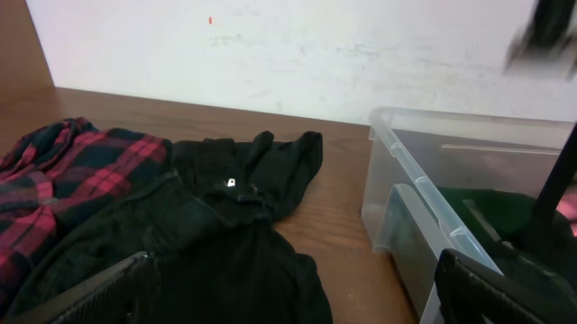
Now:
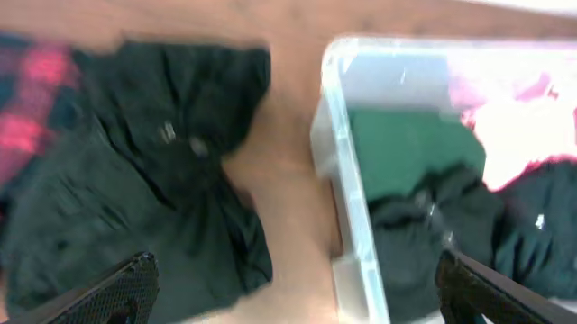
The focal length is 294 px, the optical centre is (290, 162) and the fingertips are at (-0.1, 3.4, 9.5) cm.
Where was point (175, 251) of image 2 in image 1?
[218, 278]
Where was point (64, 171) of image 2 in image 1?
[129, 199]
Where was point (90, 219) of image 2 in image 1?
[140, 233]
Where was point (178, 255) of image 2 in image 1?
[220, 281]
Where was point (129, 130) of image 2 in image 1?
[196, 179]
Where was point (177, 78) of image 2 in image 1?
[243, 153]
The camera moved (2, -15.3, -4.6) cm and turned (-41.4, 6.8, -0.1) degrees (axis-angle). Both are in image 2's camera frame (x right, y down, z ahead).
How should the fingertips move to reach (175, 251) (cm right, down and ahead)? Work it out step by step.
Same point in image 1: (218, 278)
Lens distortion: small
With the camera's turn undone = (218, 278) rotated by (41.4, -6.8, 0.1) degrees = (179, 55)
Parallax in y = 55 - 251 = -196 px
Pixels from centre = 55 - 162 = -107 px
Depth = (focal length × move down - pixels from centre × move ahead) / parallax = (294 × (-15.3) - (-107) × (-4.6)) / (-196) = (-4498.2 - 492.2) / (-196) = -4990.4 / (-196) = 25.5 cm
Right of the camera = (x - centre x) × depth / focal length = (175 - 290) × 25.5 / 294 = -10.0 cm
Down from the camera = (y - centre y) × depth / focal length = (251 - 162) × 25.5 / 294 = 7.7 cm
Offset = (right, down, depth) - fingertips = (-10.0, 7.7, 25.5) - (-0.1, 3.4, 9.5) = (-9.9, 4.3, 16.0) cm
Would closing now pinch that exact spot? no
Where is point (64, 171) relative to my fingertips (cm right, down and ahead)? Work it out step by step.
Same point in image 1: (129, 199)
Lens distortion: small
With the camera's turn undone = (129, 199) rotated by (41.4, -6.8, 0.1) degrees = (38, -46)
Parallax in y = -46 - 171 = -217 px
Pixels from centre = -46 - 162 = -208 px
Depth = (focal length × move down - pixels from centre × move ahead) / parallax = (294 × (-15.3) - (-208) × (-4.6)) / (-217) = (-4498.2 - 956.8) / (-217) = -5455 / (-217) = 25.1 cm
Right of the camera ≈ -19.6 cm
Down from the camera ≈ 0.8 cm
Offset = (right, down, depth) - fingertips = (-19.6, 0.8, 25.1) - (-0.1, 3.4, 9.5) = (-19.5, -2.6, 15.6) cm
Would closing now pinch that exact spot? no
